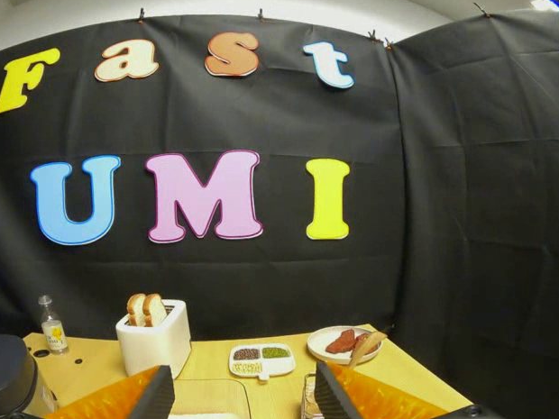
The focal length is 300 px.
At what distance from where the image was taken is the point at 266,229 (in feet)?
3.056

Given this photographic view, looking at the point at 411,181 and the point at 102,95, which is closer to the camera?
the point at 102,95

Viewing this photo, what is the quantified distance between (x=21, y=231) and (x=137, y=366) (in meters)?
0.643

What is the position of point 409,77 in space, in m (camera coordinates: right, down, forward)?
(0.667, -0.758, 1.207)

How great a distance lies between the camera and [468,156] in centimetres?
95.5

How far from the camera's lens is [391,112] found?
121.1 centimetres

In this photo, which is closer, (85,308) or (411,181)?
(85,308)

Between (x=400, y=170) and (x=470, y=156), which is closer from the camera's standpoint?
(x=470, y=156)

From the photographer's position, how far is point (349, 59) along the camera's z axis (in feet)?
3.935

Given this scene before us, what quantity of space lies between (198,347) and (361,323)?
647 millimetres

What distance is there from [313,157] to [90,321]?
99.7cm

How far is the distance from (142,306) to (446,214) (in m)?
1.091

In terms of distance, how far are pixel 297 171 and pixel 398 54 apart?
3.436ft

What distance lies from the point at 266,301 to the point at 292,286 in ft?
0.350

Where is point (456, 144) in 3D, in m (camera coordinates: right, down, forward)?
(0.732, -0.319, 1.003)

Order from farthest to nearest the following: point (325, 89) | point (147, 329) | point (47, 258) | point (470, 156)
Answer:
1. point (325, 89)
2. point (470, 156)
3. point (47, 258)
4. point (147, 329)

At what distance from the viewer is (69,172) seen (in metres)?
0.733

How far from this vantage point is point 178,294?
808 millimetres

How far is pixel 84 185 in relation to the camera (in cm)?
74.8

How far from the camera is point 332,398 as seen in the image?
0.097m

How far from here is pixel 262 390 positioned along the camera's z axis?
1.610 feet

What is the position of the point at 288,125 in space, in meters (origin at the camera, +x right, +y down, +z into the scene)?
(0.037, -0.346, 1.014)

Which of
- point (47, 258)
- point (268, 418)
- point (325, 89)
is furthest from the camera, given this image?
point (325, 89)
